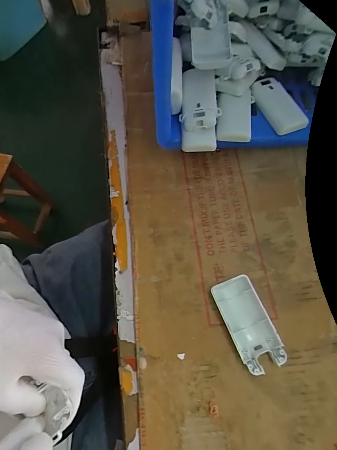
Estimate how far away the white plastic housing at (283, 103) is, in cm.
35.3
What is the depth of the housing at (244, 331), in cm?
28.3
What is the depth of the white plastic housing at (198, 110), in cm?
33.0
